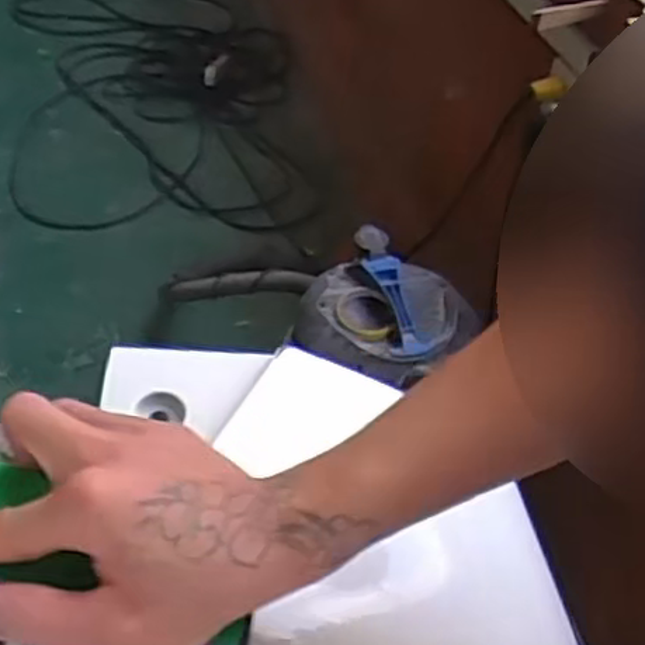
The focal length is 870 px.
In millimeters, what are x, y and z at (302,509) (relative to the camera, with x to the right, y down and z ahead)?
(-8, 76, 359)

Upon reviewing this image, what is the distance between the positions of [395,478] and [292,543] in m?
0.049

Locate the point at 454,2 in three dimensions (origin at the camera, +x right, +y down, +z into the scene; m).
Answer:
(0.221, -0.537, 1.431)

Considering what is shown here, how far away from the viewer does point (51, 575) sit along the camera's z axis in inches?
13.92

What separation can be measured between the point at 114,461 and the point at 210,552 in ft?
0.180

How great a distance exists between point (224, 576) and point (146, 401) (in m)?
0.197

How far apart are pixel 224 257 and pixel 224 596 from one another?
164.0 centimetres

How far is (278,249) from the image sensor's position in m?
1.976

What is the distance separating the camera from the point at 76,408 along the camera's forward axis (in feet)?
1.294

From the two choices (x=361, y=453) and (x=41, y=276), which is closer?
(x=361, y=453)

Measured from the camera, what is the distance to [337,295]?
121.6 cm

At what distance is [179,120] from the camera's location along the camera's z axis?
2.268 m

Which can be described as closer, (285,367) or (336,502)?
(336,502)

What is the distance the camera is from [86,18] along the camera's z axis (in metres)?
2.533

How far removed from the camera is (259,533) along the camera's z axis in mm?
353

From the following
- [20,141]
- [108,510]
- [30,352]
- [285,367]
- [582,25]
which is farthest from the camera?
[20,141]

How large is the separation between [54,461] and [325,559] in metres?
0.120

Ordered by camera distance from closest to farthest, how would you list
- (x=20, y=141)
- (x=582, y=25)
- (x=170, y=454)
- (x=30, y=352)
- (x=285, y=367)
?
(x=170, y=454)
(x=285, y=367)
(x=582, y=25)
(x=30, y=352)
(x=20, y=141)

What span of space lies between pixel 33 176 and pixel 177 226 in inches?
14.76

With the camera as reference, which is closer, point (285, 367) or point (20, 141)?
point (285, 367)

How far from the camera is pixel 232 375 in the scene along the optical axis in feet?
1.744

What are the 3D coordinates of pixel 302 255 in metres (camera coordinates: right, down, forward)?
(-0.044, -0.153, 1.963)

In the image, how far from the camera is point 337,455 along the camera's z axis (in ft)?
1.247
